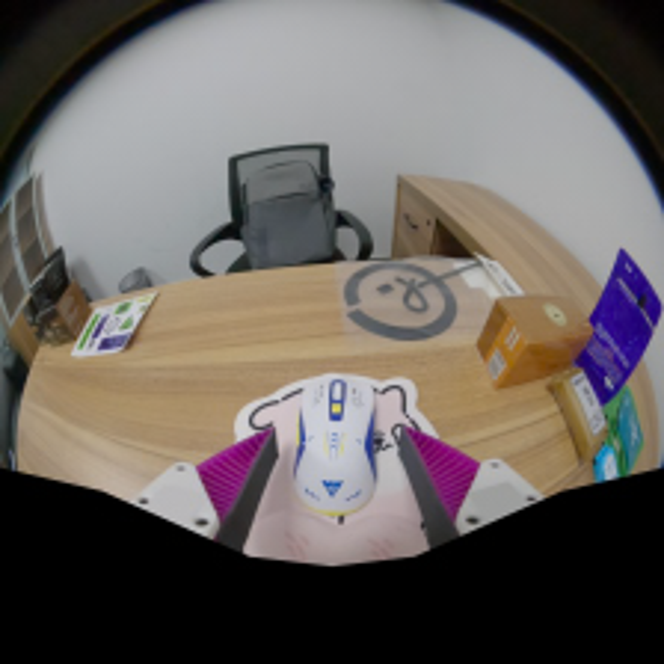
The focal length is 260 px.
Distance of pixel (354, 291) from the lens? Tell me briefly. About 350 mm from the camera.
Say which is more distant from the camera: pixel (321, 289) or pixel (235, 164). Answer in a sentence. Pixel (235, 164) is deeper.
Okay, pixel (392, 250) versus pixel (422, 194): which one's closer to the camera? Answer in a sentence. Pretty sure it's pixel (422, 194).
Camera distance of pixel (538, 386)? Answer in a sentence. It's about 233 mm away.
